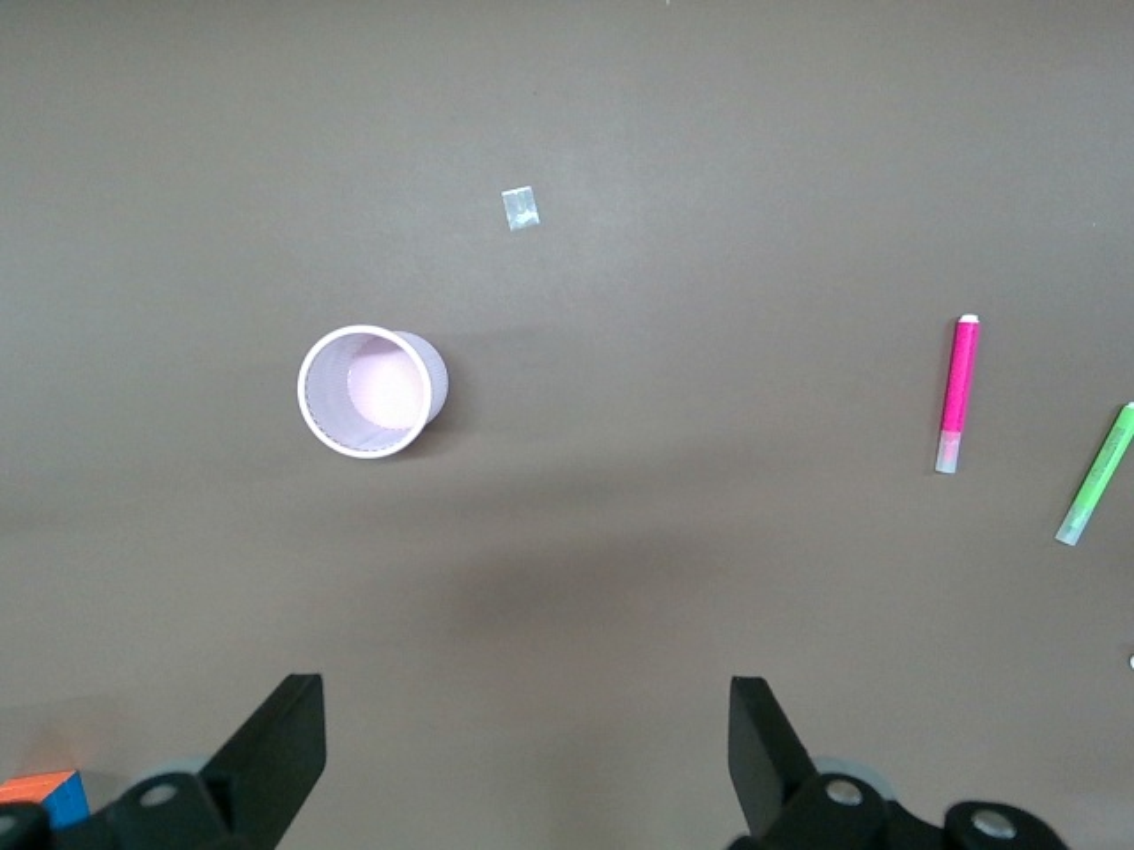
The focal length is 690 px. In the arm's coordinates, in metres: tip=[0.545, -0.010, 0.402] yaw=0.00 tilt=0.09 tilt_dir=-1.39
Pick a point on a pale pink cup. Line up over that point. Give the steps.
Pale pink cup: at (369, 392)
Where the gripper would land: (551, 421)
Error right in the picture ~ -0.147 m
Error up in the picture ~ 0.028 m
Picture right, in the arm's axes = (cos(yaw), sin(yaw)) = (cos(0.00), sin(0.00)) = (1.000, 0.000)
Picture up, in the arm's axes = (-sin(yaw), cos(yaw)) = (0.000, 1.000)
Move = error right * picture right + error up * picture up = -0.147 * (1.000, 0.000) + 0.028 * (0.000, 1.000) = (-0.147, 0.028) m
Goal = tip + move = (0.545, -0.010) + (-0.147, 0.028) = (0.398, 0.018) m
Length of the move = sqrt((-0.147)**2 + 0.028**2) = 0.150 m
Lined up already (within 0.02 m)? 0.150 >= 0.02, so no
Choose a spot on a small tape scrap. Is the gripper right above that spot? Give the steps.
Small tape scrap: at (520, 209)
Where the gripper would land: (551, 421)
Error right in the picture ~ -0.021 m
Error up in the picture ~ 0.169 m
Picture right, in the arm's axes = (cos(yaw), sin(yaw)) = (cos(0.00), sin(0.00)) = (1.000, 0.000)
Picture up, in the arm's axes = (-sin(yaw), cos(yaw)) = (0.000, 1.000)
Move = error right * picture right + error up * picture up = -0.021 * (1.000, 0.000) + 0.169 * (0.000, 1.000) = (-0.021, 0.169) m
Goal = tip + move = (0.545, -0.010) + (-0.021, 0.169) = (0.524, 0.159) m
Length of the move = sqrt((-0.021)**2 + 0.169**2) = 0.170 m
Lined up (within 0.02 m)? 0.170 >= 0.02, so no
